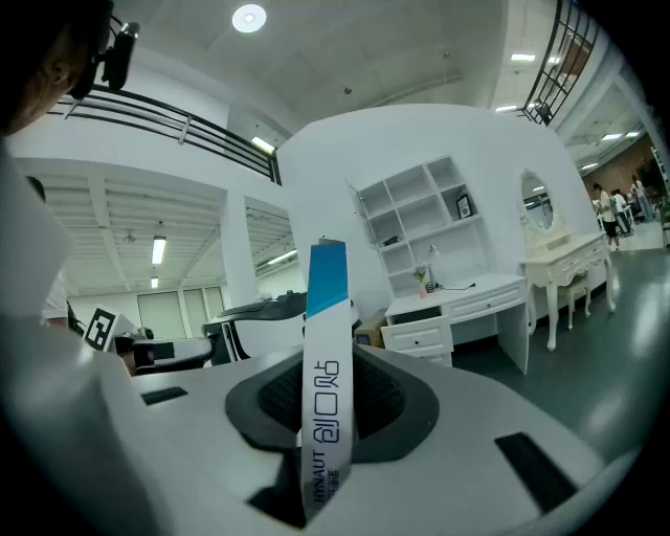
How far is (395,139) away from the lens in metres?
1.490

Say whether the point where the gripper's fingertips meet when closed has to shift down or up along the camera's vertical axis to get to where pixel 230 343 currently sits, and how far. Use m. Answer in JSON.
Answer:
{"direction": "down", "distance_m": 0.365}

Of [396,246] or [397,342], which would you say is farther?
[396,246]

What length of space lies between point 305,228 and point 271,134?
4136mm

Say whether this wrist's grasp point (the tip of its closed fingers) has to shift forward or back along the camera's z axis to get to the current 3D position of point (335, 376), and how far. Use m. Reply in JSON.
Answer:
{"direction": "back", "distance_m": 0.035}

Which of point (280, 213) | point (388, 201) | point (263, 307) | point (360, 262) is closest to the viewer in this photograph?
point (263, 307)

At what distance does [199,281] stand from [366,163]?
6509 mm

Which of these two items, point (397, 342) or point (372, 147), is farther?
point (372, 147)

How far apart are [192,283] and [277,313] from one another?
653.1 centimetres

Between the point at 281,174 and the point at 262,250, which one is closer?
the point at 281,174

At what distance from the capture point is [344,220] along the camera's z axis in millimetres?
1860

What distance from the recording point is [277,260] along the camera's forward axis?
16.225 feet

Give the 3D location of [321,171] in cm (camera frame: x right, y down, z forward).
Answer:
(-16.5, -133.2, 200.5)

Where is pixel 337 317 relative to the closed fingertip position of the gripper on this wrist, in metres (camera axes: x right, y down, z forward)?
(0.009, -0.026, -0.026)

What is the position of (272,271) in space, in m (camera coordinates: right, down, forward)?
(-2.393, 0.211, 5.948)

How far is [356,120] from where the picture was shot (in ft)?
5.602

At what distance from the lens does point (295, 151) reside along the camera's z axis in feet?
7.423

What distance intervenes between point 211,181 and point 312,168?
4.467 feet

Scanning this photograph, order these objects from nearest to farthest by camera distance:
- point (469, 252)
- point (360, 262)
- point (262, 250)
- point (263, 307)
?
point (263, 307) < point (469, 252) < point (360, 262) < point (262, 250)

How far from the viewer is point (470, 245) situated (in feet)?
4.020

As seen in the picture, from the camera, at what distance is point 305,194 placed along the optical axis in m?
2.161

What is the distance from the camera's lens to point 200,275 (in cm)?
456.9

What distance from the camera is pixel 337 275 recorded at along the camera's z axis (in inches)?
3.61

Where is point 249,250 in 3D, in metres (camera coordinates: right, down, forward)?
(-0.908, -0.169, 1.583)

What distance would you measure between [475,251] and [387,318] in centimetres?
110.1

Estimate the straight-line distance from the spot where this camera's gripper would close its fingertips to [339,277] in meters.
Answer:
0.050

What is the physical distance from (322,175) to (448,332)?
2.207 meters
